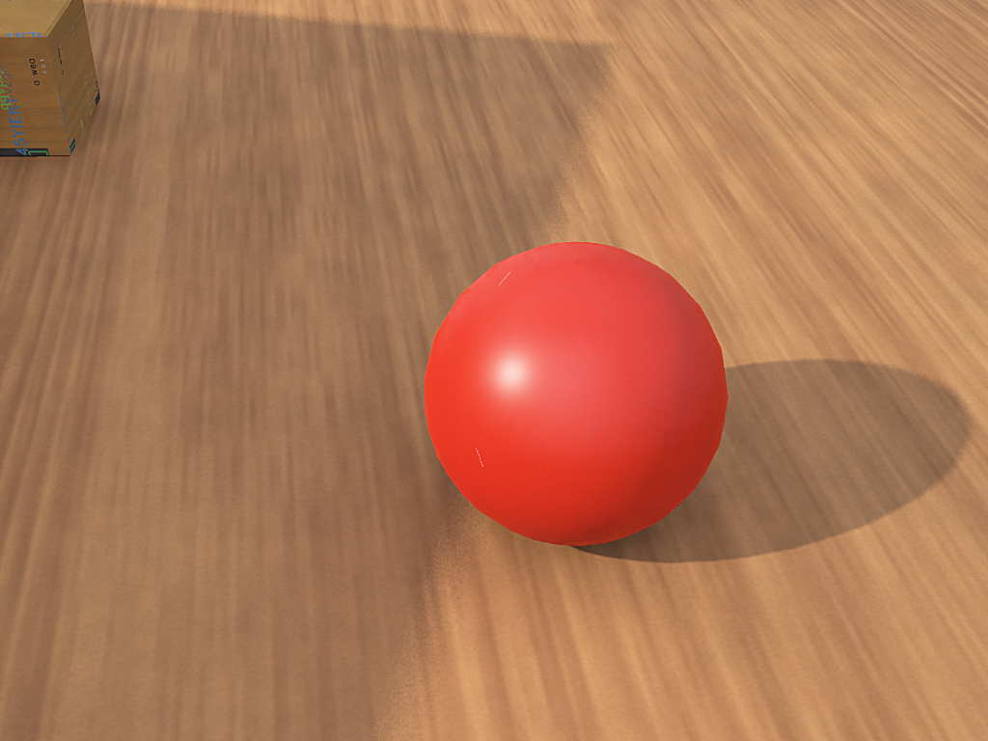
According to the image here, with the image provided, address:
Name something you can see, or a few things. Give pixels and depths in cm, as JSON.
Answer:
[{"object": "ball", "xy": [575, 394], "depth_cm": 20.6}]

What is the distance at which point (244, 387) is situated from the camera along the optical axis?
11.12 inches

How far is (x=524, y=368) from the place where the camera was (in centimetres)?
20.9

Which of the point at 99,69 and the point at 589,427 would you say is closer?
the point at 589,427

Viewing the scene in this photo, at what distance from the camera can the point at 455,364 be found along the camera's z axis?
218mm

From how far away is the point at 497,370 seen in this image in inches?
8.30

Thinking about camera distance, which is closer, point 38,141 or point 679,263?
point 679,263

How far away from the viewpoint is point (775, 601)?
231 millimetres

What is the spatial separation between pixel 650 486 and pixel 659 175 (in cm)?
17.9

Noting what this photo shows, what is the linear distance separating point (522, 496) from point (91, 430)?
107 millimetres

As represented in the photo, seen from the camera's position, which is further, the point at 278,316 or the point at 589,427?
the point at 278,316

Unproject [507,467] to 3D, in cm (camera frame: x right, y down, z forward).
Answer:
(0.2, 1.7, 21.3)

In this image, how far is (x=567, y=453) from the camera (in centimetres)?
20.8

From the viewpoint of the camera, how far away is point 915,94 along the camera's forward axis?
42.8 cm

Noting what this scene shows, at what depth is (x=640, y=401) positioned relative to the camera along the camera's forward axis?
20.8 cm

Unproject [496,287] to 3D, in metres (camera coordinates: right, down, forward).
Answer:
(0.000, -0.015, 0.220)

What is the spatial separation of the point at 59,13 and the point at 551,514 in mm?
245

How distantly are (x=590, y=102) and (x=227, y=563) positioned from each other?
236 millimetres
